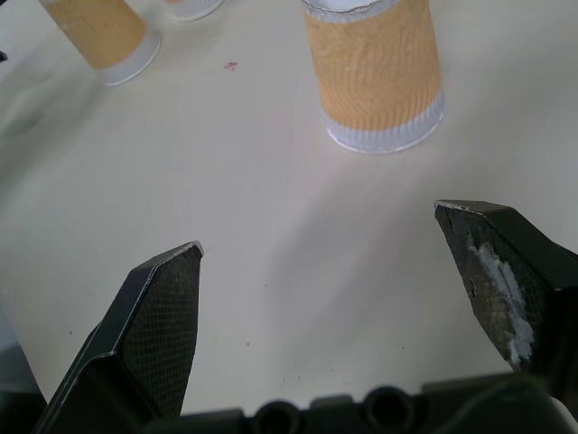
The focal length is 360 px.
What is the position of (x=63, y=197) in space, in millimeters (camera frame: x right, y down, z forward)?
(-170, -15, 272)

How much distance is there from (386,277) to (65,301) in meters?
0.20

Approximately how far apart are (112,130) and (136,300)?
0.27m

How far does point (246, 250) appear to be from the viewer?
0.20 meters

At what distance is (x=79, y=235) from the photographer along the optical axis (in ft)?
0.81

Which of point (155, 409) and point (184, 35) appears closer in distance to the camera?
point (155, 409)

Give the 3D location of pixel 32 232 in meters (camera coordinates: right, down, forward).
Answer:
(-0.187, 0.012, 0.262)

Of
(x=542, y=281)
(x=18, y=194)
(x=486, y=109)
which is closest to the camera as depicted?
(x=542, y=281)

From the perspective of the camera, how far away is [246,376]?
16.8cm

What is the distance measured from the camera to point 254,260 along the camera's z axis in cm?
19.7

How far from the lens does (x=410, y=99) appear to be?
6.73 inches

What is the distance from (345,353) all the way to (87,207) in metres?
0.21

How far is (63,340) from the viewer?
21.0 cm

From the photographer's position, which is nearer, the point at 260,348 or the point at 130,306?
the point at 130,306

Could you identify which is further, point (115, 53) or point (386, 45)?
point (115, 53)

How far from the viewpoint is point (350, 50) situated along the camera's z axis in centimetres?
15.5

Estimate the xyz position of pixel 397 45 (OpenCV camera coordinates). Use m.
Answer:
(0.048, -0.072, 0.149)

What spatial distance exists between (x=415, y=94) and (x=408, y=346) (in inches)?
4.60

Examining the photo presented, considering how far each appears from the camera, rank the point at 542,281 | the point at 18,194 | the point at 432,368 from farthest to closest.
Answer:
the point at 18,194
the point at 432,368
the point at 542,281

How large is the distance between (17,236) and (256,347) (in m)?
0.21

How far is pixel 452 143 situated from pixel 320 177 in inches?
3.02

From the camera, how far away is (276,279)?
0.19 metres

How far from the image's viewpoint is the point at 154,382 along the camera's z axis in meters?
0.07
